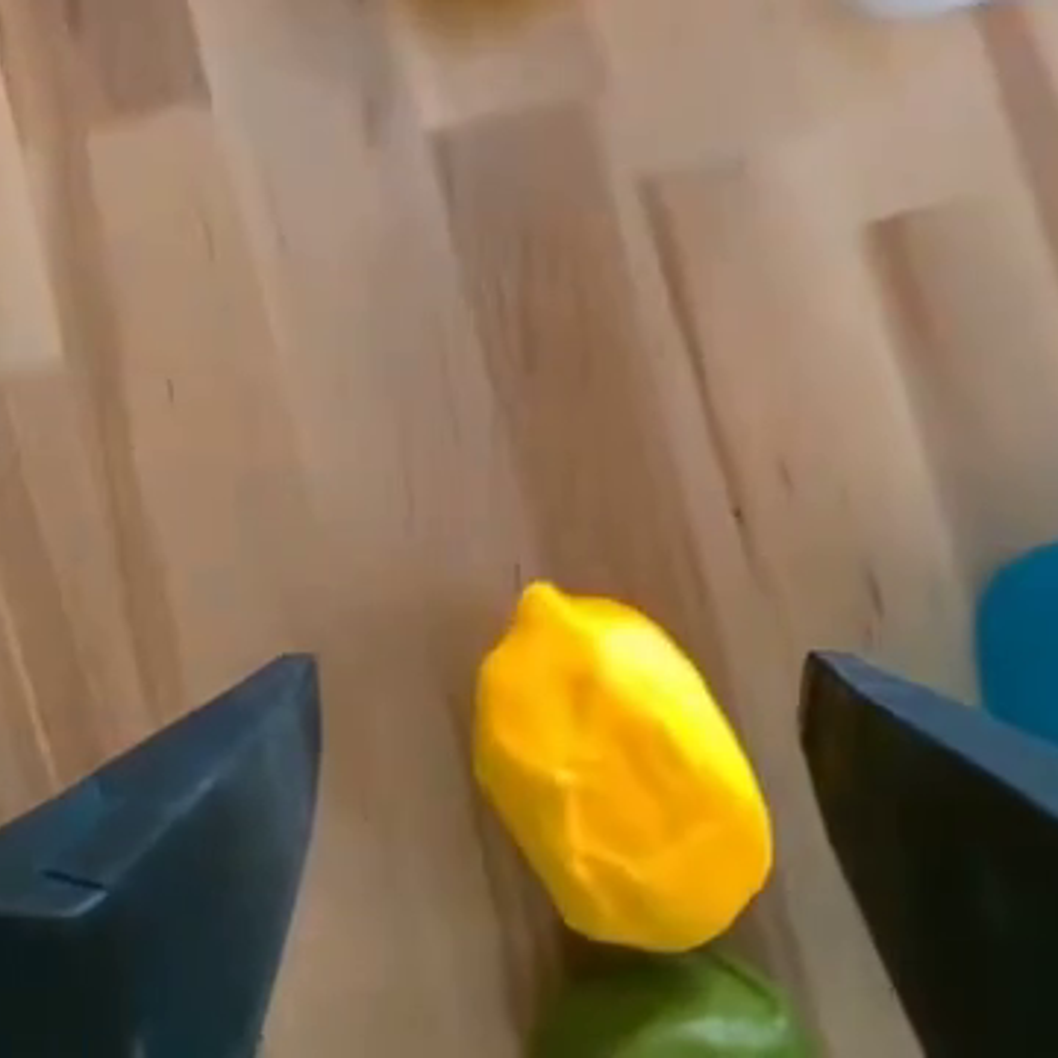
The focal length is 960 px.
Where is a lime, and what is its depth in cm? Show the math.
Location: (677, 1012)
Endpoints: (548, 1003), (786, 1003)
Span in the image = 786 - 548 = 238 px
Real span ≈ 4.5 cm
Distance = focal length * real span / span in the image = 960 * 4.5 / 238 = 18.2 cm
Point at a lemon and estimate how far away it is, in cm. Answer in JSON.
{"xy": [618, 771], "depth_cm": 16.1}
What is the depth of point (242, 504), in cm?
20.4
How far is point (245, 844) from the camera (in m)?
0.079
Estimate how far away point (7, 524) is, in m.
0.201
